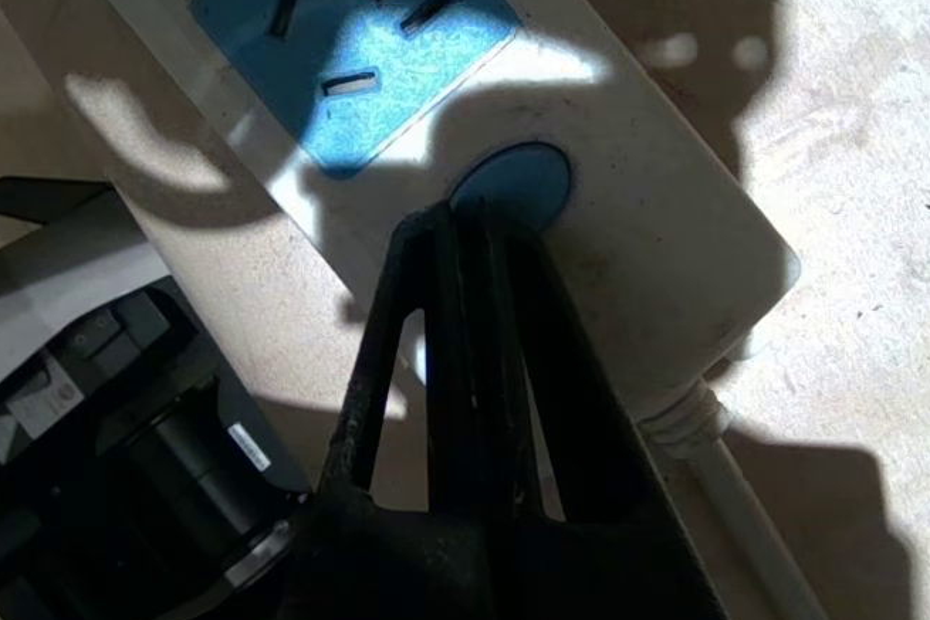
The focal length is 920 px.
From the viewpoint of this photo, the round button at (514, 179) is 13.2 centimetres away.
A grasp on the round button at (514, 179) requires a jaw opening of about 1.0 centimetres.
